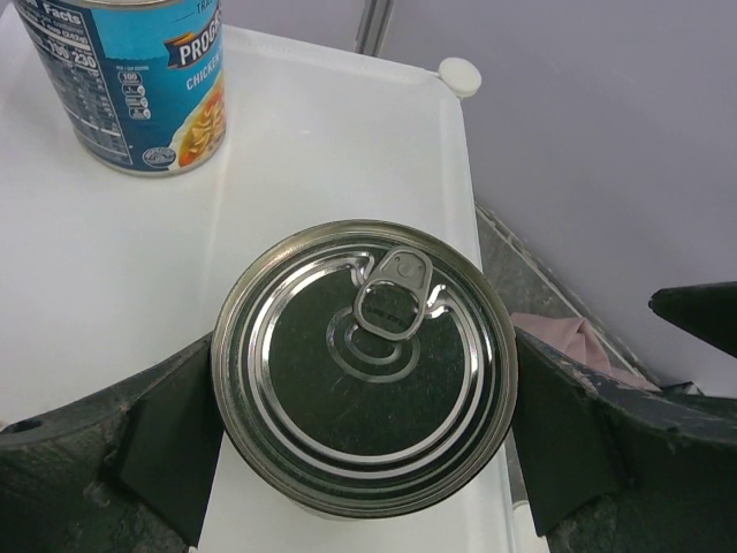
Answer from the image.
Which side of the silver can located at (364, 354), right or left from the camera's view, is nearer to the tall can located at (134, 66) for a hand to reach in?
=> left
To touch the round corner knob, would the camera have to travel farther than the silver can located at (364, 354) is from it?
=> yes
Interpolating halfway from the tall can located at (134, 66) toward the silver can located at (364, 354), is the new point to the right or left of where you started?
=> right
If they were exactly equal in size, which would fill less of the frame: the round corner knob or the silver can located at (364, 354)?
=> the round corner knob
